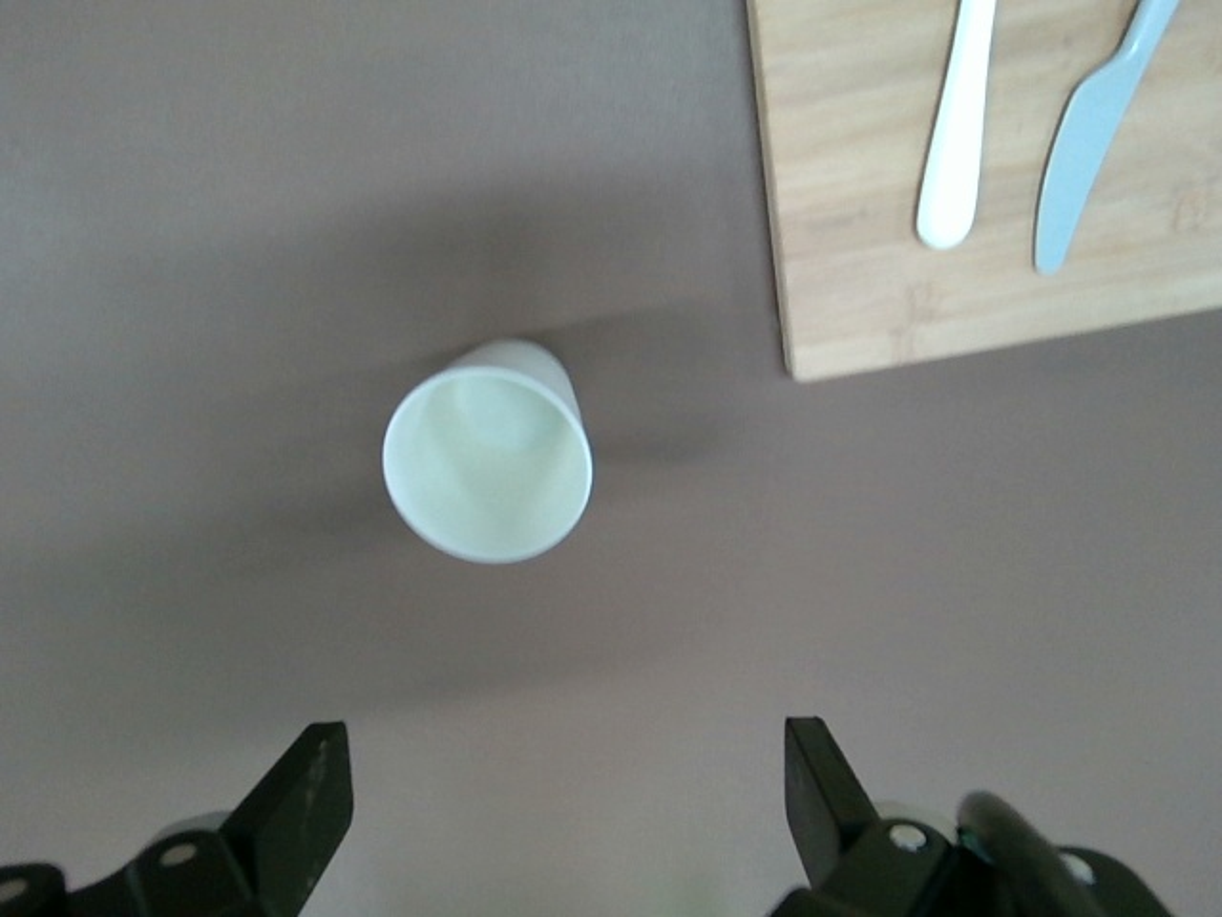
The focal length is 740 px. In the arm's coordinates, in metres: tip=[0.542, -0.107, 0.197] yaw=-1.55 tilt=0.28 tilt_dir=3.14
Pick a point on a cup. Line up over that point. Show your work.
Cup: pixel (485, 447)
Spot straight below the gripper: (584, 491)
Offset right in the picture ≈ -0.047 m
Offset up in the picture ≈ -0.007 m (measured parallel to the ground, though from here the point appears above the landing spot)
Picture right, in the arm's axes = (cos(yaw), sin(yaw)) = (cos(-1.55), sin(-1.55)) = (0.021, -1.000)
Picture up, in the arm's axes = (-sin(yaw), cos(yaw)) = (1.000, 0.021)
Move = offset right × picture right + offset up × picture up = -0.047 × (0.021, -1.000) + (-0.007) × (1.000, 0.021) = (-0.008, 0.047) m
Goal = tip + move = (0.542, -0.107) + (-0.008, 0.047) = (0.534, -0.060) m
Distance to move = √((-0.008)² + 0.047²) = 0.048 m
Lined up before the move (within 0.02 m)? 0.048 ≥ 0.02, so no
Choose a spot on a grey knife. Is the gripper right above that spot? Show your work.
Grey knife: pixel (1096, 106)
Spot straight below the gripper: (584, 491)
Offset right in the picture ≈ 0.199 m
Offset up in the picture ≈ 0.132 m
Picture right, in the arm's axes = (cos(yaw), sin(yaw)) = (cos(-1.55), sin(-1.55)) = (0.021, -1.000)
Picture up, in the arm's axes = (-sin(yaw), cos(yaw)) = (1.000, 0.021)
Move = offset right × picture right + offset up × picture up = 0.199 × (0.021, -1.000) + 0.132 × (1.000, 0.021) = (0.136, -0.196) m
Goal = tip + move = (0.542, -0.107) + (0.136, -0.196) = (0.678, -0.303) m
Distance to move = √(0.136² + (-0.196)²) = 0.239 m
Lined up (within 0.02 m)? 0.239 ≥ 0.02, so no
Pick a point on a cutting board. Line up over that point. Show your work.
Cutting board: pixel (850, 71)
Spot straight below the gripper: (584, 491)
Offset right in the picture ≈ 0.103 m
Offset up in the picture ≈ 0.145 m
Picture right, in the arm's axes = (cos(yaw), sin(yaw)) = (cos(-1.55), sin(-1.55)) = (0.021, -1.000)
Picture up, in the arm's axes = (-sin(yaw), cos(yaw)) = (1.000, 0.021)
Move = offset right × picture right + offset up × picture up = 0.103 × (0.021, -1.000) + 0.145 × (1.000, 0.021) = (0.147, -0.100) m
Goal = tip + move = (0.542, -0.107) + (0.147, -0.100) = (0.689, -0.207) m
Distance to move = √(0.147² + (-0.100)²) = 0.178 m
Lined up before the move (within 0.02 m)? 0.178 ≥ 0.02, so no
